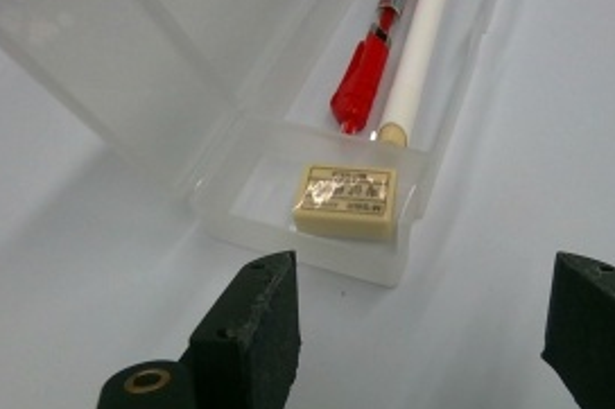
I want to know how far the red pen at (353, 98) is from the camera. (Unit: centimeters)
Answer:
19 cm
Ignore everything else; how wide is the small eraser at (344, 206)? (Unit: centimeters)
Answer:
3 cm
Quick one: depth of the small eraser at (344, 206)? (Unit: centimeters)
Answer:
16 cm
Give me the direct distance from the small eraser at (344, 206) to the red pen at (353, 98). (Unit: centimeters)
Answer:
5 cm
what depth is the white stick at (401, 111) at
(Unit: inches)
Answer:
7 in
